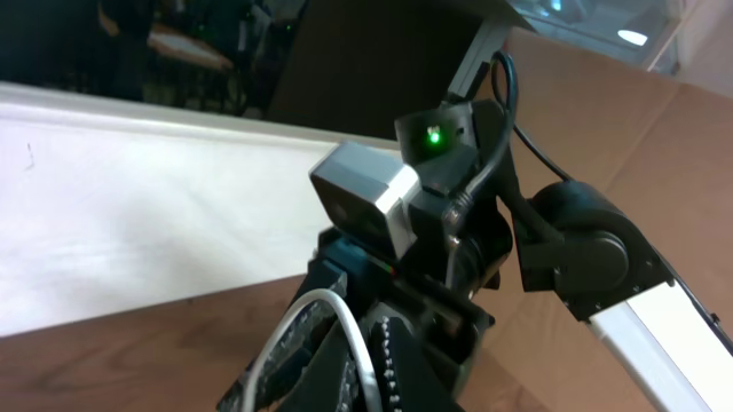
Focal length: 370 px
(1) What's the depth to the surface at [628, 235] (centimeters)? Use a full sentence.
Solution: The surface at [628, 235] lies at roughly 22 cm from the camera.
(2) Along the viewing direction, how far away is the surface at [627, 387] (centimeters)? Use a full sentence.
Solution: The distance between the lens and the surface at [627, 387] is 80 cm.
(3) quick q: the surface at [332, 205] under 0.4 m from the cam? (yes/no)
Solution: Yes
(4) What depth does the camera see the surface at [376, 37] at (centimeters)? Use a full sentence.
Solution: The z-distance from the camera to the surface at [376, 37] is 95 cm.
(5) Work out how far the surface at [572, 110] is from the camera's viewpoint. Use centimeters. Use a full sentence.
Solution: The camera sees the surface at [572, 110] at a depth of 84 cm.
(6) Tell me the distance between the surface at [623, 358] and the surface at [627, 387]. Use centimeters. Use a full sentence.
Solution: The 3D distance between the surface at [623, 358] and the surface at [627, 387] comes to 75 cm.
